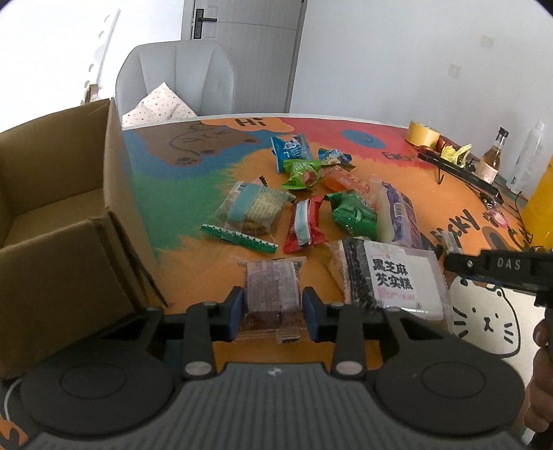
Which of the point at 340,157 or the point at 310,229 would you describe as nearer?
the point at 310,229

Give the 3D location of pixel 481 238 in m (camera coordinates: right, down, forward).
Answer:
(0.287, 0.009, 0.270)

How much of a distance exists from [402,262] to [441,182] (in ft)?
1.089

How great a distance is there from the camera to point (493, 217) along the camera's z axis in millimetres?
323

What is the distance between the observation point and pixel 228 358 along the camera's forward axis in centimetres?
13.6

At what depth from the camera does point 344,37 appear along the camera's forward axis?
1.129 metres

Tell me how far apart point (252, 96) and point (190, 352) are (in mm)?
2009

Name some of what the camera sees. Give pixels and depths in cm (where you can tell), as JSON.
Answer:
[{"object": "purple-brown cake", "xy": [271, 287], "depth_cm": 14.2}, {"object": "open cardboard box", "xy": [52, 207]}, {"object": "grey chair", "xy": [176, 75], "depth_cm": 82.4}]

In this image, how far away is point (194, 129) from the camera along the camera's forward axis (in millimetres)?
393

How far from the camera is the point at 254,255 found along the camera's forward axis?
202 millimetres

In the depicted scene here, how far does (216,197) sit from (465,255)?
231mm

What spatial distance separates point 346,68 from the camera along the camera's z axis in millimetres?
1198

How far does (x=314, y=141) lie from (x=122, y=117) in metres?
0.736

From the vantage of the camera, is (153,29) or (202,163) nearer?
(202,163)

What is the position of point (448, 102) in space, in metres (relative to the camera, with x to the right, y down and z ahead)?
(0.660, -0.489, 0.710)

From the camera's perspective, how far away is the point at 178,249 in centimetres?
19.6

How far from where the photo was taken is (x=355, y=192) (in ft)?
0.747

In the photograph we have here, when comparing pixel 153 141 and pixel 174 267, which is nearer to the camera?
pixel 174 267
